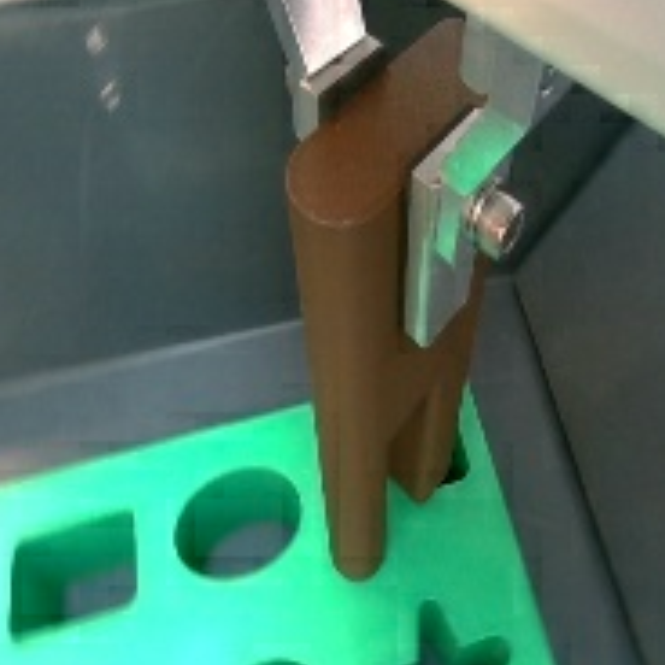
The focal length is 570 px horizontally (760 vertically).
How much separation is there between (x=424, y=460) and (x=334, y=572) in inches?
2.21

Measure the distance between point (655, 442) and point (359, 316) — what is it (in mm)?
212

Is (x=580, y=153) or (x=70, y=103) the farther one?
(x=580, y=153)

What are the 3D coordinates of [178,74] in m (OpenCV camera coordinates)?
(-0.072, -0.091, 0.276)

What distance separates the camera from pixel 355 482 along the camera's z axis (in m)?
0.17

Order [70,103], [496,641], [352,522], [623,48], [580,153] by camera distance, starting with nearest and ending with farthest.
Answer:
[623,48] < [352,522] < [496,641] < [70,103] < [580,153]

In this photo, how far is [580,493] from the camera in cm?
29.8

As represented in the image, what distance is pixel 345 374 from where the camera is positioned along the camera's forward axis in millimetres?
141

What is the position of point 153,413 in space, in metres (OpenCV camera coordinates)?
(-0.103, 0.036, 0.330)

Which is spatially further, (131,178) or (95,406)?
(95,406)

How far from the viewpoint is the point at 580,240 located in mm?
324

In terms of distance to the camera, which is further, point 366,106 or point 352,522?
point 352,522

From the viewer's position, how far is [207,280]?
33.1 centimetres

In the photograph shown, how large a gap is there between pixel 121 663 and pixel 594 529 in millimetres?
235

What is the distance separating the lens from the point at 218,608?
23.0cm

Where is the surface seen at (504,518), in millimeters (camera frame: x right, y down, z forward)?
(76, 62, 243)

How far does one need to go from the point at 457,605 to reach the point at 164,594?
0.12 m

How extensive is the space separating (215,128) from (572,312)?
8.28 inches

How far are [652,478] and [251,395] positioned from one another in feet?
0.71

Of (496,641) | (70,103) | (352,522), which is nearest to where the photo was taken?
(352,522)

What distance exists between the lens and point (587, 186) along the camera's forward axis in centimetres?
32.6

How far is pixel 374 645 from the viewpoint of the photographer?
22.2 centimetres

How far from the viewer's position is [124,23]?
0.860 ft
